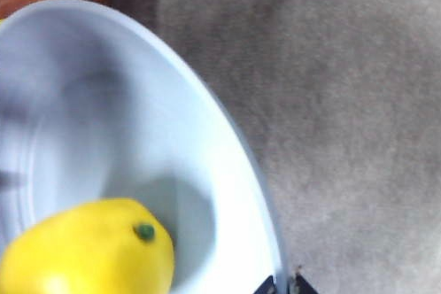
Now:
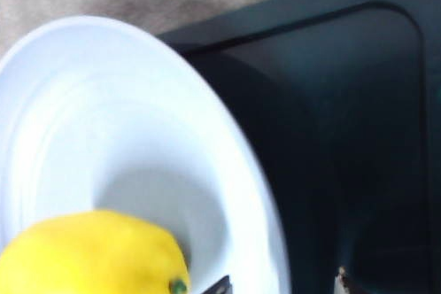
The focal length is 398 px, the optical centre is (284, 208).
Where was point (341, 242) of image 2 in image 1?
out of view
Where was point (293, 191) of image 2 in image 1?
out of view
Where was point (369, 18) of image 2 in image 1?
out of view
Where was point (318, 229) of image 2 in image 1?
out of view
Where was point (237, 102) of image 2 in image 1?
out of view
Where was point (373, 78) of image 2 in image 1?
out of view
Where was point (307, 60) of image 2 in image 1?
out of view
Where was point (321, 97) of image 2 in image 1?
out of view
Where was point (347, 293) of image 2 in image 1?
on the gripper
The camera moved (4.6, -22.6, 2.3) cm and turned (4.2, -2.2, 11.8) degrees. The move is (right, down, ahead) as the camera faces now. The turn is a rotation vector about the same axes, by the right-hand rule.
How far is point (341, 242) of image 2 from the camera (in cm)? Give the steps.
Same point in image 1: out of view, so can't triangulate
Estimated depth ≈ 13.9 cm
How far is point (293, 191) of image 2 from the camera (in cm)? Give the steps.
Same point in image 1: out of view, so can't triangulate
Estimated depth ≈ 14.4 cm
